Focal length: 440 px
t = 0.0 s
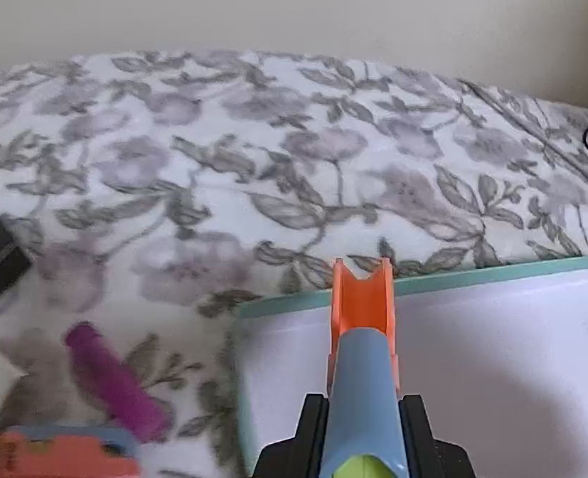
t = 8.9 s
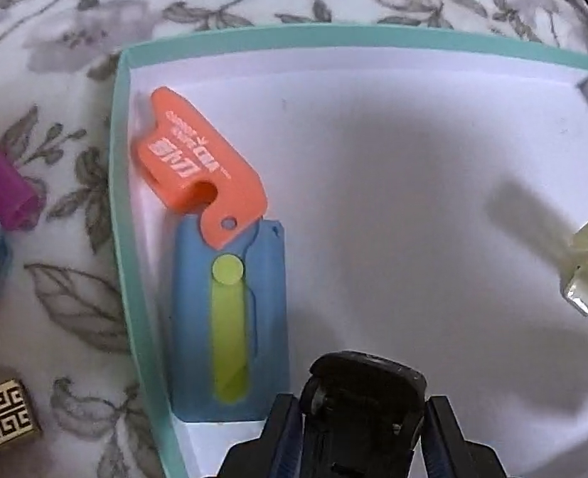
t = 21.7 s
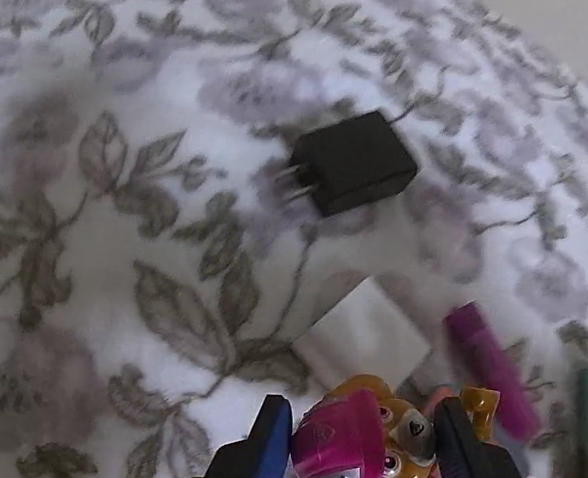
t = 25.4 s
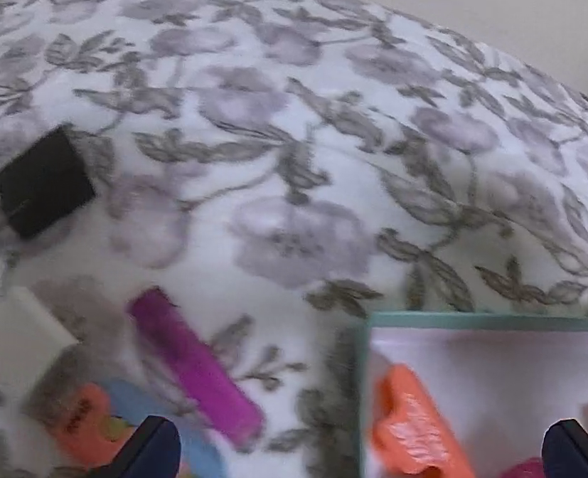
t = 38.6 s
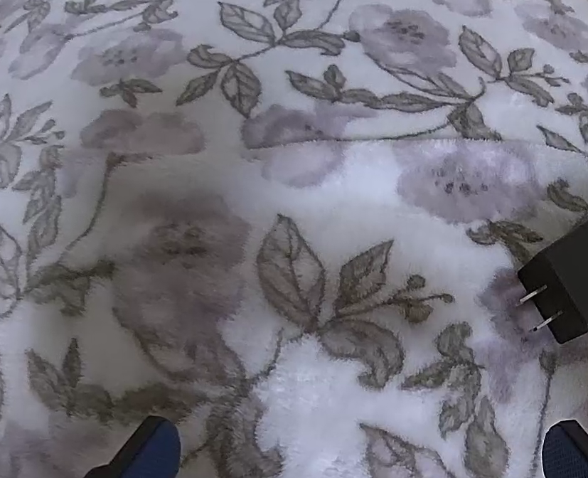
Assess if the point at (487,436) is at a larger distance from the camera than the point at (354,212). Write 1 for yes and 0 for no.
0

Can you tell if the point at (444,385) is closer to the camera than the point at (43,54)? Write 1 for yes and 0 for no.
1

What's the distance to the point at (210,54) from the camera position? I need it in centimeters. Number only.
23.3

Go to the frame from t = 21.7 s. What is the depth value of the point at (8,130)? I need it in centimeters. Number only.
19.4

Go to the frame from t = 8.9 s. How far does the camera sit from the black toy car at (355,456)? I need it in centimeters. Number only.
9.7

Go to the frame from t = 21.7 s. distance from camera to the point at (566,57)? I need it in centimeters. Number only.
37.6

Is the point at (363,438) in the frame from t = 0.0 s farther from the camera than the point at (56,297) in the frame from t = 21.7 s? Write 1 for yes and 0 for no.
0

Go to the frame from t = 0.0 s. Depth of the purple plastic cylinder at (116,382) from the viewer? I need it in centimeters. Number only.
21.0

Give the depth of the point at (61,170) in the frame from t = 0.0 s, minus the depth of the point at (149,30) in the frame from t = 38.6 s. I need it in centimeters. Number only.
7.3

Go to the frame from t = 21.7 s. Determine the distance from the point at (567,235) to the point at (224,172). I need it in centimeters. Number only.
22.8

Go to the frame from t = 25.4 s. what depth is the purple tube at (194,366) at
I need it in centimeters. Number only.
17.7

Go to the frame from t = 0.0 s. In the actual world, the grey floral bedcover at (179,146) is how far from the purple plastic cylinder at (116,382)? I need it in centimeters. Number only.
19.5

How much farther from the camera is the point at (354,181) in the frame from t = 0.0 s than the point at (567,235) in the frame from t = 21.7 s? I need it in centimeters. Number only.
6.3

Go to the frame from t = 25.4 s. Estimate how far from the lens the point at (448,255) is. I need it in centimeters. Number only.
23.5

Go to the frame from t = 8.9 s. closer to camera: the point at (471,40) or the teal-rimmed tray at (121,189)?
teal-rimmed tray at (121,189)

